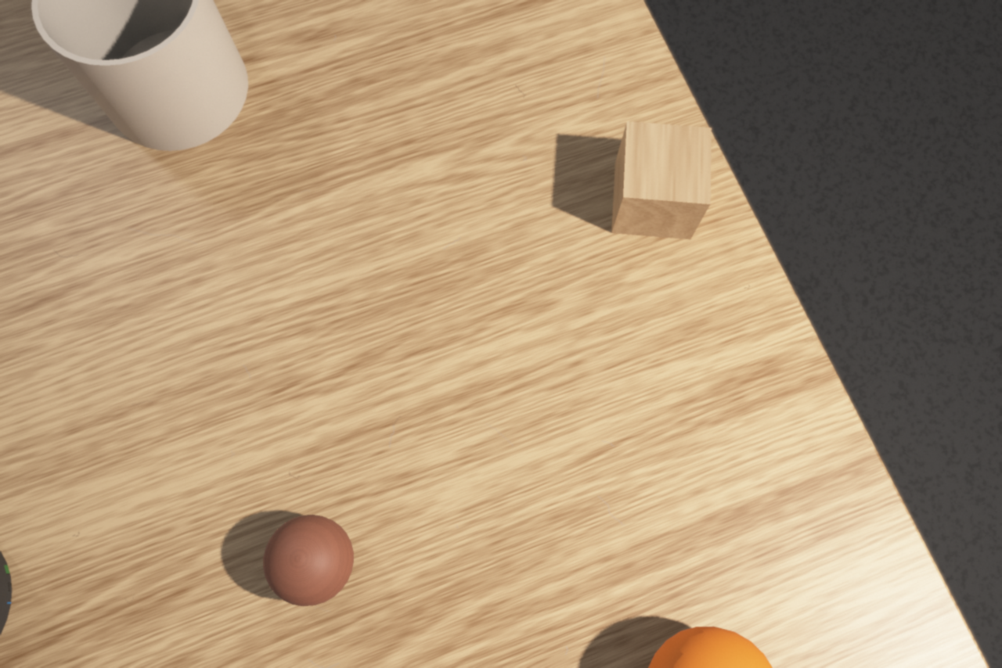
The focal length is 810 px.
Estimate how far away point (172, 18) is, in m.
0.49
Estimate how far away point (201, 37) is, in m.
0.42
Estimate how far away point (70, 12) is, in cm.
43.8
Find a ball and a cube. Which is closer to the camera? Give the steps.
Ball: at (308, 560), depth ~ 36.8 cm
Cube: at (661, 180), depth ~ 42.2 cm
Depths: 36.8 < 42.2
Answer: ball
